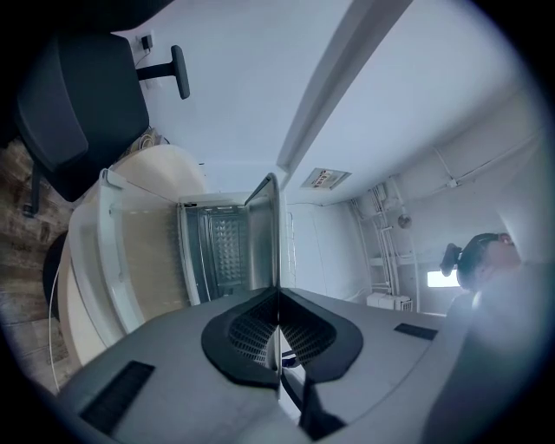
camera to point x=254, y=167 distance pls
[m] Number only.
1.41
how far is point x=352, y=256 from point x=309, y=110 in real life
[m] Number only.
2.34
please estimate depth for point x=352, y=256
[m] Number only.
2.19
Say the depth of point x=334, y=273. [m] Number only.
2.02
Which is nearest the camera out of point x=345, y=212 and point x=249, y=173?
point x=249, y=173
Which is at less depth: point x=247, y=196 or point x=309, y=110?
point x=247, y=196
